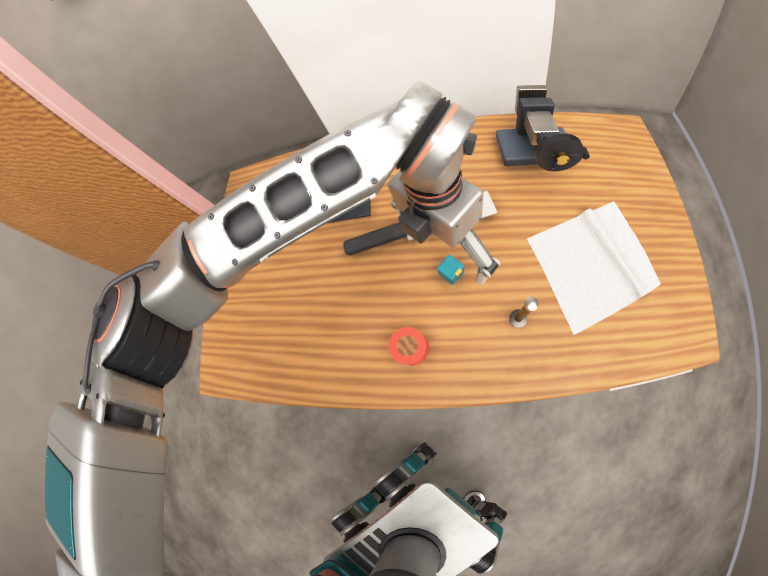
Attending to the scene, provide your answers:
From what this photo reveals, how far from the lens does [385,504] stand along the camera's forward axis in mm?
1211

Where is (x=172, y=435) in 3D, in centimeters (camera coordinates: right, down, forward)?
(-142.2, 99.2, 159.9)

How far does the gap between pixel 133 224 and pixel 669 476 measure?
239.7cm

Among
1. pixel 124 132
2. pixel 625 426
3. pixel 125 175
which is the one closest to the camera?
pixel 125 175

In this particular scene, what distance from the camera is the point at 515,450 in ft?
3.76

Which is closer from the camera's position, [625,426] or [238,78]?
[625,426]

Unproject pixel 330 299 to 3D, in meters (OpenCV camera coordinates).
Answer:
(-0.116, 0.025, 0.669)

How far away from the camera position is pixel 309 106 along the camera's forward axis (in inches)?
64.70

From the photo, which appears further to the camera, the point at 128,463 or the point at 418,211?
the point at 418,211

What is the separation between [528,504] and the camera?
1.05 meters

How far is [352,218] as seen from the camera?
2.319ft

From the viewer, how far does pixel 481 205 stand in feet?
1.10

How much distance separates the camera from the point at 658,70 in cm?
103.6

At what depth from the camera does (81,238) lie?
2.313ft

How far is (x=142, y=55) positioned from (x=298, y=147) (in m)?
1.24

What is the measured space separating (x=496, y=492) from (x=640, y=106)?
8.183 ft

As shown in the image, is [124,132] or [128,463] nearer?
[128,463]

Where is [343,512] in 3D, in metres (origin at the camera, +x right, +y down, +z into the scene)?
(-0.130, 0.720, 0.817)

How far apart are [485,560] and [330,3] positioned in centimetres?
153.4

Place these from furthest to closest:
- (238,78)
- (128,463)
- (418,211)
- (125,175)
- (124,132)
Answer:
1. (124,132)
2. (238,78)
3. (125,175)
4. (418,211)
5. (128,463)

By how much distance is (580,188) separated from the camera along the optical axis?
591mm

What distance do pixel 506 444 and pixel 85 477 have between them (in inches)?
54.75

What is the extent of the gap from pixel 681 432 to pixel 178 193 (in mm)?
2178
